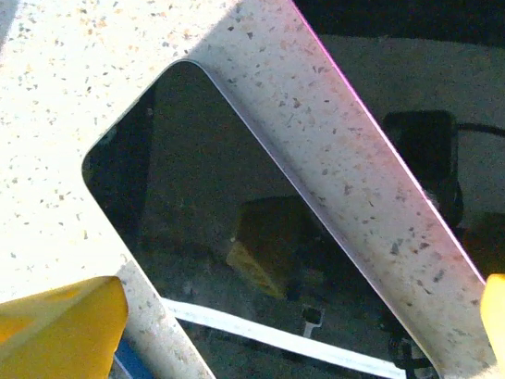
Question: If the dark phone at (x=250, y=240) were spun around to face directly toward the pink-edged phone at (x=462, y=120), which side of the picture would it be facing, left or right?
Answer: Right.

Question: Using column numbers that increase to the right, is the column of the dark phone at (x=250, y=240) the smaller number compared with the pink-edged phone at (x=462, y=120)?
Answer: Yes.

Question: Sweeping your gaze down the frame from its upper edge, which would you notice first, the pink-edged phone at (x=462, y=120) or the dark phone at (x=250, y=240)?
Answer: The pink-edged phone.

